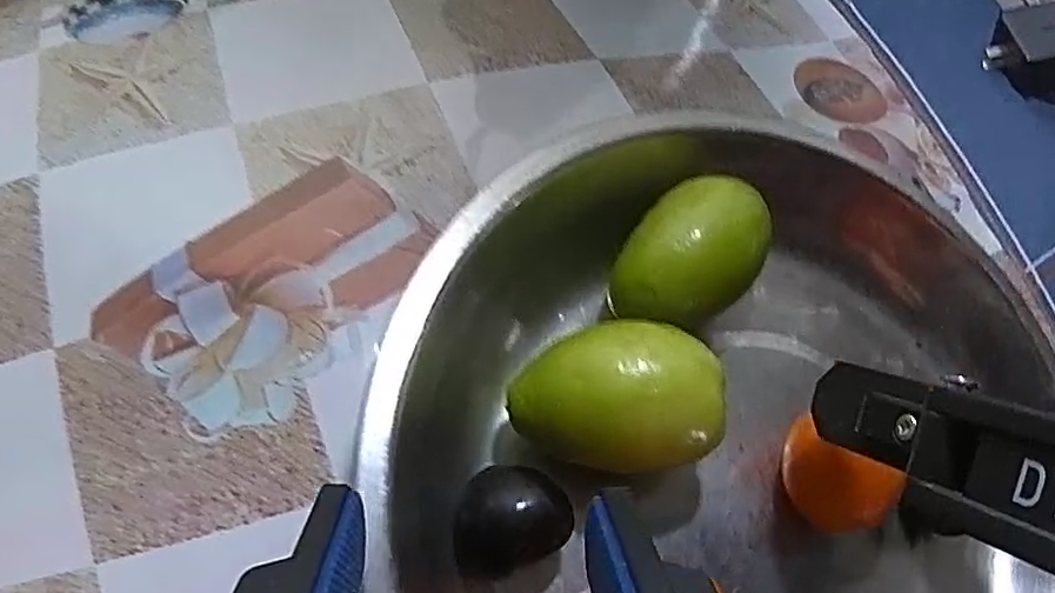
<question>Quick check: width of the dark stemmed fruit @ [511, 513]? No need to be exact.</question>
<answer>Somewhere near 28 millimeters.</answer>
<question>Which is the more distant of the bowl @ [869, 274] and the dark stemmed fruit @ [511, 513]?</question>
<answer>Probably the bowl.</answer>
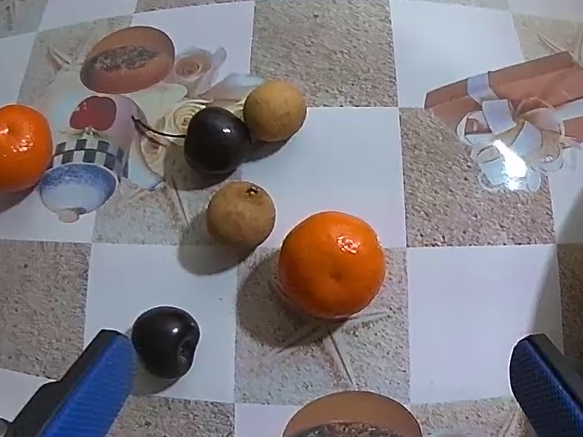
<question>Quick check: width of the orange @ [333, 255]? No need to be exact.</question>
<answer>Somewhere near 36 millimeters.</answer>
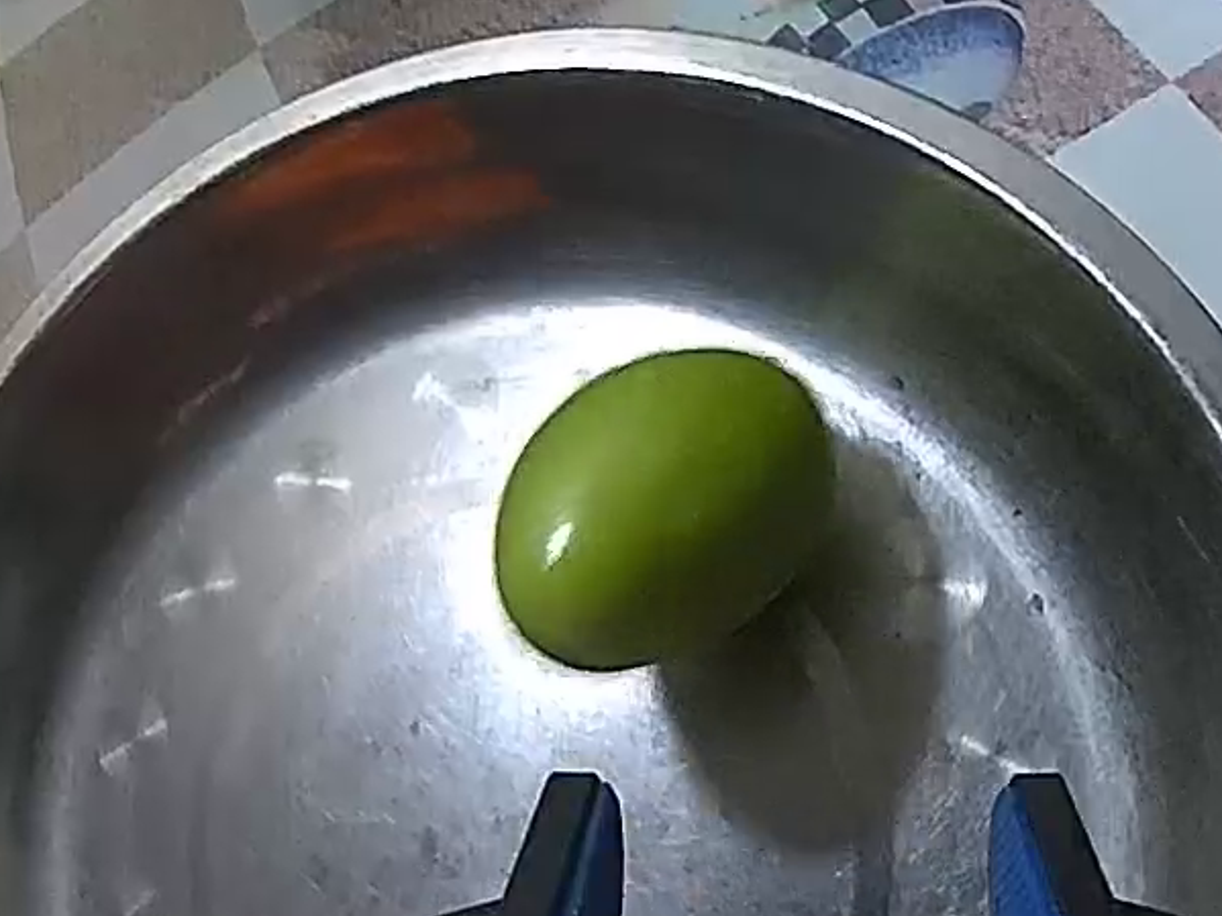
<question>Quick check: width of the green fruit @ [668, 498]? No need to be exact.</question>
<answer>Somewhere near 47 millimeters.</answer>
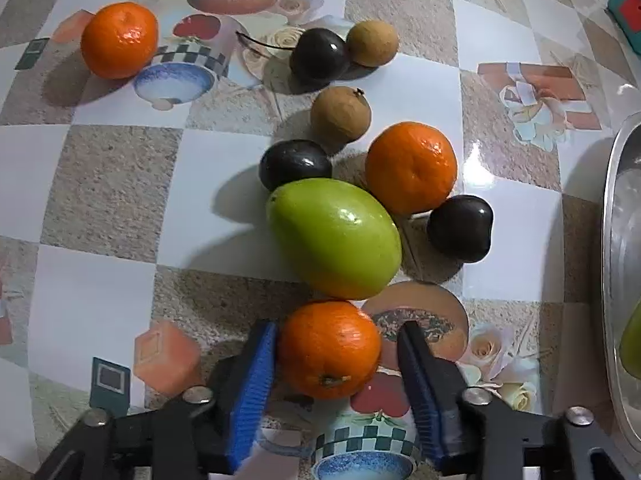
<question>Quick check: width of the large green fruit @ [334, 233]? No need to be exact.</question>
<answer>Somewhere near 35 millimeters.</answer>
